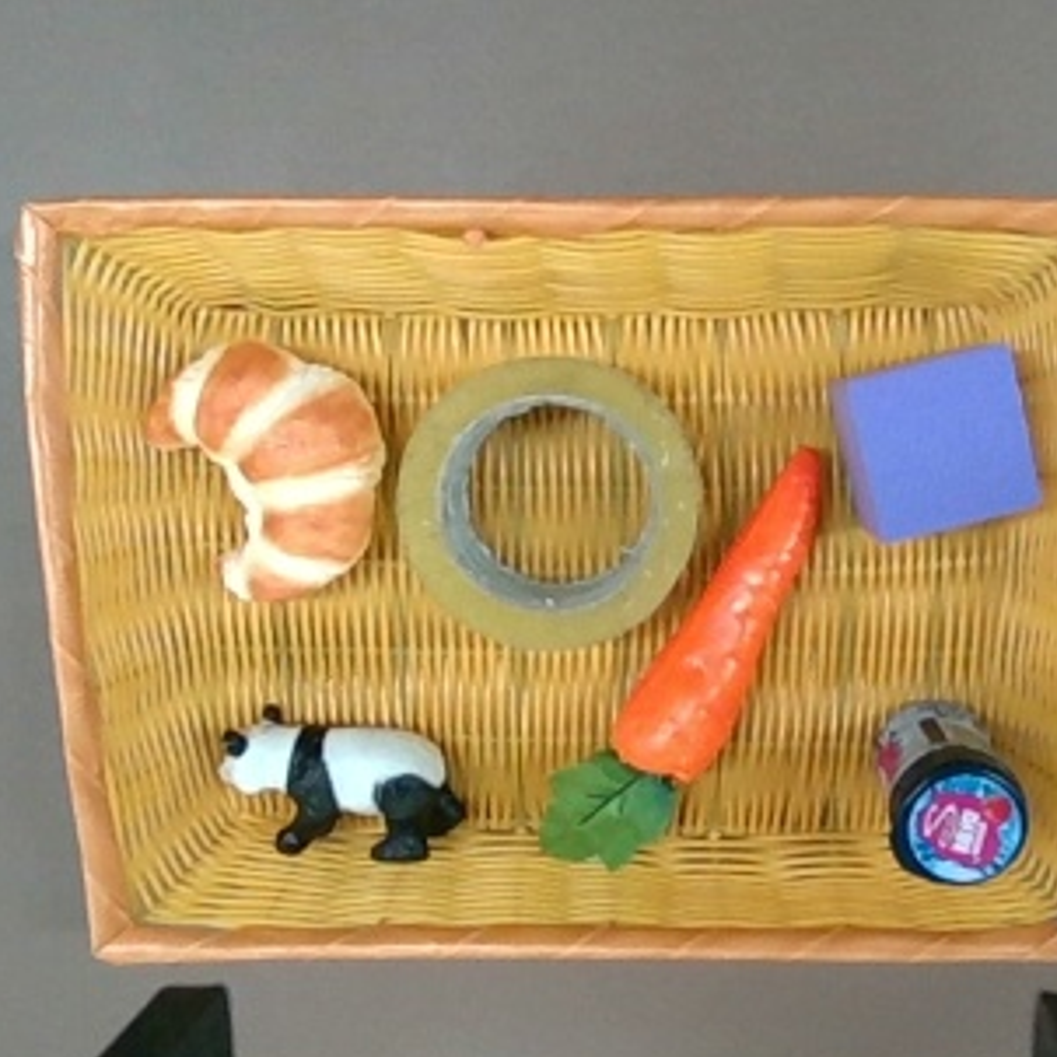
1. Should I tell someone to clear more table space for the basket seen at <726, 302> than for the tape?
yes
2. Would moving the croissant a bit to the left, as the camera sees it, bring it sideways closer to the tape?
no
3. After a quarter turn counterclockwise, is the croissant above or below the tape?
below
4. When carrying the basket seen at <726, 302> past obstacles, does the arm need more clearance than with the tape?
yes
